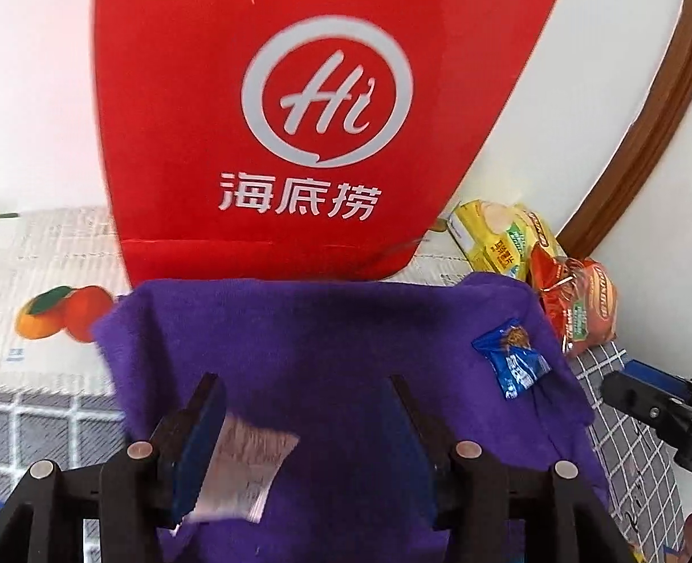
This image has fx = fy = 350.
the pink sachet at (247,473) camera distance:
16.5 cm.
farther from lens, the spot at (472,71) or the spot at (253,292):
The spot at (253,292).
viewer distance to the spot at (232,311):
20.6 cm.
